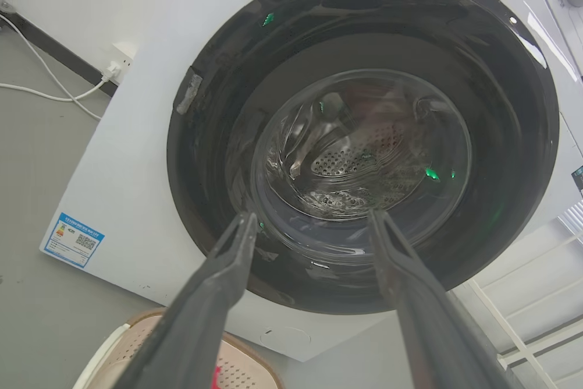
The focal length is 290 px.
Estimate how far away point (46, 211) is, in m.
0.556
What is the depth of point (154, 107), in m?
0.342
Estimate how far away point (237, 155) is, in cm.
37.0
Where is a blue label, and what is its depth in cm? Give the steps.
Pixel: (73, 240)
Edges: (51, 231), (93, 252)
Span in pixels = √((93 − 51)² + (252 − 231)²) = 47 px
Physical span ≈ 7.3 cm
Depth = focal length × physical span / span in pixels = 290 × 7.3 / 47 = 45.0 cm
